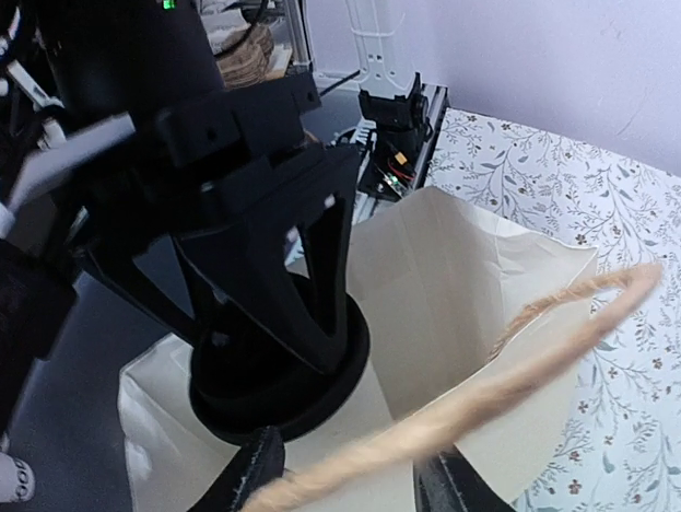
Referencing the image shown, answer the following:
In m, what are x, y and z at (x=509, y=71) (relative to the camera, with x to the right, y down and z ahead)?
(0.314, -0.340, 0.583)

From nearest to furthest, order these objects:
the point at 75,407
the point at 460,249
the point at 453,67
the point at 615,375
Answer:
the point at 460,249 < the point at 615,375 < the point at 75,407 < the point at 453,67

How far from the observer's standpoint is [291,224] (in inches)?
3.67

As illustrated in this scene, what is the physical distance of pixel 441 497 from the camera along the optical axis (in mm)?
72

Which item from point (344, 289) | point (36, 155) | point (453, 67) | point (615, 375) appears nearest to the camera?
point (36, 155)

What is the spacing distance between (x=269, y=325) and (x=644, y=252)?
0.579 metres

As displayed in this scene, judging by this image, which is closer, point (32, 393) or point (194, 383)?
point (194, 383)

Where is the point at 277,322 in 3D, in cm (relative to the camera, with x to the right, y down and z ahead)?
(-1.8, 1.9, 10.6)

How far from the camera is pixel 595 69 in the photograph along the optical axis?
19.50 inches

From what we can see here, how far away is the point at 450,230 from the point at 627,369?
336 millimetres

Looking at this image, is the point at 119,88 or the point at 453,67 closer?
the point at 119,88

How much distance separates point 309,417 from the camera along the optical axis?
0.126m

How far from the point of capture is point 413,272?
265 mm

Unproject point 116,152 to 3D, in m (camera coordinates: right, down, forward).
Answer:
(-0.059, -0.027, 0.084)

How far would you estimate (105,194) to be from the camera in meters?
0.094

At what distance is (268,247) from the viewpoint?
87 mm

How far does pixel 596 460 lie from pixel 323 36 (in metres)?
0.817

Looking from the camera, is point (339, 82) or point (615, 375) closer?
point (615, 375)

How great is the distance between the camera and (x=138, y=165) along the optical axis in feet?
0.265

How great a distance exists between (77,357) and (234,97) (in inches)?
21.01

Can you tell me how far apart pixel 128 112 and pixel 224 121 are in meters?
0.034

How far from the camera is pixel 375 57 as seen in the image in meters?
0.378
